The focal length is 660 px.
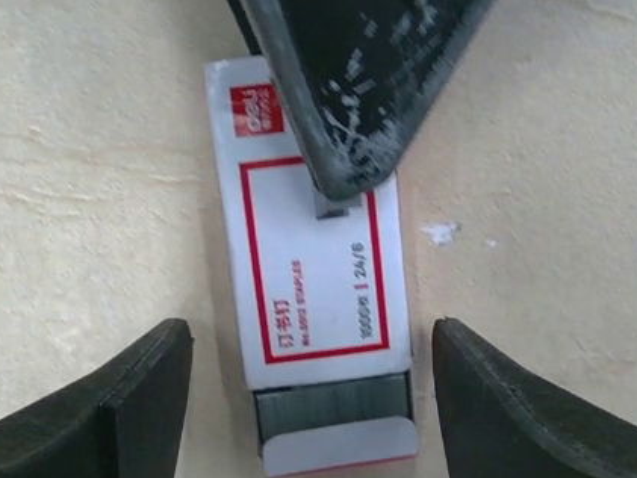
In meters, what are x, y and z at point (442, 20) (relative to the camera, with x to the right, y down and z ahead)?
(0.019, -0.033, 0.100)

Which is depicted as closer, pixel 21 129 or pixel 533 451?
pixel 533 451

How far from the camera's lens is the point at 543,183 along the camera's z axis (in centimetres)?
15.5

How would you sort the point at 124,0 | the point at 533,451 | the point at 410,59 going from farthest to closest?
1. the point at 124,0
2. the point at 410,59
3. the point at 533,451

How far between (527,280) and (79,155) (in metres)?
0.108

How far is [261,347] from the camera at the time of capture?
144mm

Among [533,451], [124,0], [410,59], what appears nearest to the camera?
[533,451]

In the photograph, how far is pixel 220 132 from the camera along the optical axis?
0.137m

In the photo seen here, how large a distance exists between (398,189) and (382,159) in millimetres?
40

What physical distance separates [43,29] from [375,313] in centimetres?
9.5

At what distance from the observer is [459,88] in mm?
150

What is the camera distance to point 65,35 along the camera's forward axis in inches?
5.62

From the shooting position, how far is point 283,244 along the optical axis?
0.141m

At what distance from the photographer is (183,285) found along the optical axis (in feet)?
0.498

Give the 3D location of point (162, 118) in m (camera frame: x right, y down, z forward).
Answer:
(-0.035, -0.026, 0.146)

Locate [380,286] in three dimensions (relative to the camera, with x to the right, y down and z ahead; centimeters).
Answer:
(1.4, 1.1, 14.4)

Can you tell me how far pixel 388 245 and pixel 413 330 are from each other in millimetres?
26

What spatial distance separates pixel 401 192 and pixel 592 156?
0.151 ft

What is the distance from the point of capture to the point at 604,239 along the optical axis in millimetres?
158

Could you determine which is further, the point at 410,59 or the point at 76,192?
the point at 76,192

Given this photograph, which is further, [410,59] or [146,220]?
[146,220]

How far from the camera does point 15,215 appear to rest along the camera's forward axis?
0.482ft

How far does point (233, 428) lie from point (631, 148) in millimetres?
116
